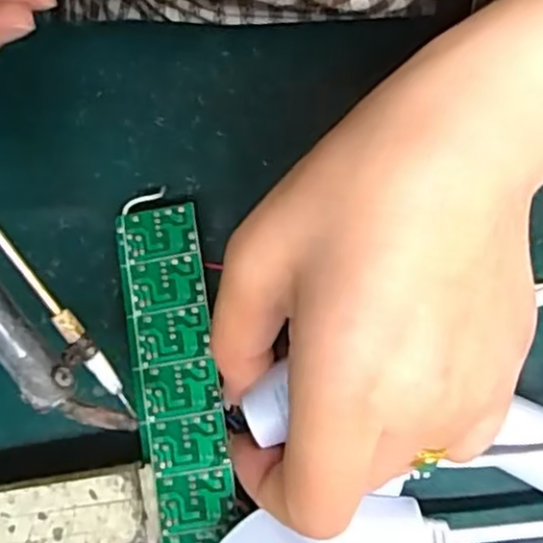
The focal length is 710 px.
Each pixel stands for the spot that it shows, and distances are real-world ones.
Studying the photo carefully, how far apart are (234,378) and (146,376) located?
0.04 metres

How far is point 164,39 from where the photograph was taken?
0.30 m

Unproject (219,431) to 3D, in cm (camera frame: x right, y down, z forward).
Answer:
(-1.8, 5.6, 24.8)

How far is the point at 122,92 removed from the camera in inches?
11.48

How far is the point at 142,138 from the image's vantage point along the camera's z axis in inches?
11.35

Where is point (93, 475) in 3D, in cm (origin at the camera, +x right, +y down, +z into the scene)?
(-5.9, 6.7, 23.3)

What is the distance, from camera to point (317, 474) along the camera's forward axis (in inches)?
7.05

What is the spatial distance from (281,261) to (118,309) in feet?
0.35

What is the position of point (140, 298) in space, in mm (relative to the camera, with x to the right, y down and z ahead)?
(-48, 10, 259)

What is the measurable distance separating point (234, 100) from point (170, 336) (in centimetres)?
10.2

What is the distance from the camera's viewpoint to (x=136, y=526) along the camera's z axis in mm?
228

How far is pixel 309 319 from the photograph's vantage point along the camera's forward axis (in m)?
0.18

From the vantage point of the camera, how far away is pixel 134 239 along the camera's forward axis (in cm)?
26.3

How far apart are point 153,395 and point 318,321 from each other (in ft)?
0.32

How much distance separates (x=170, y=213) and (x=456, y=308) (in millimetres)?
121

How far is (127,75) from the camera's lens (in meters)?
0.29

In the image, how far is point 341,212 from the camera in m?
0.18
